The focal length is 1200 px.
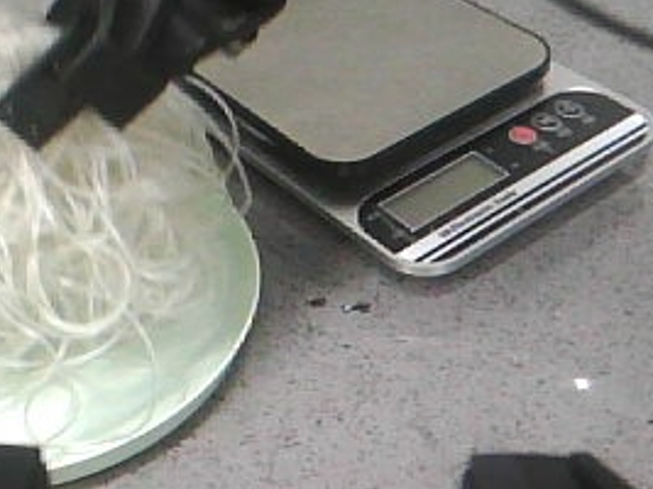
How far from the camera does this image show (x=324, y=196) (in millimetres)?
490

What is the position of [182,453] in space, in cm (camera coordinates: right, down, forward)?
(-5.1, 7.3, 41.8)

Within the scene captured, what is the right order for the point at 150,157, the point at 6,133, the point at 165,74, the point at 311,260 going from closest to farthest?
the point at 165,74 < the point at 6,133 < the point at 150,157 < the point at 311,260

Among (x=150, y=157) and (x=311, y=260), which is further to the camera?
(x=311, y=260)

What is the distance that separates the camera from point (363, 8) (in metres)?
0.575

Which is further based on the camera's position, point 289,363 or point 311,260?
point 311,260

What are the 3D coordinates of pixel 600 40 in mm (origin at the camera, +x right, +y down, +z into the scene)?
(138, -103, 615)

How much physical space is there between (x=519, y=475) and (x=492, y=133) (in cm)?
41.9

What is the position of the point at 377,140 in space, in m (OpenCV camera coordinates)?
(0.021, -0.043, 0.495)

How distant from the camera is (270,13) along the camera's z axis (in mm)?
348

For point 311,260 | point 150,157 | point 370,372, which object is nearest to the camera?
point 150,157

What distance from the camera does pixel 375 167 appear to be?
19.38 inches

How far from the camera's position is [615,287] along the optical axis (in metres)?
0.476

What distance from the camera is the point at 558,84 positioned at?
1.792ft

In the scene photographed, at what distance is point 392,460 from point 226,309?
0.085 meters

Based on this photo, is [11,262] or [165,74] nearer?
[165,74]

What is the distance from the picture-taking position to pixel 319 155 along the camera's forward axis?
48.6 cm

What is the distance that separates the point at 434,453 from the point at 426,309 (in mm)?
71

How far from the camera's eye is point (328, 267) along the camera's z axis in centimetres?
48.9

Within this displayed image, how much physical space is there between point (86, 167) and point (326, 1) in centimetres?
22.4

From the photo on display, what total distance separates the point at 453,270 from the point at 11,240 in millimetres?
169

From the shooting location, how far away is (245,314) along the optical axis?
44.2 cm

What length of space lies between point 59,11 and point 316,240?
175 mm
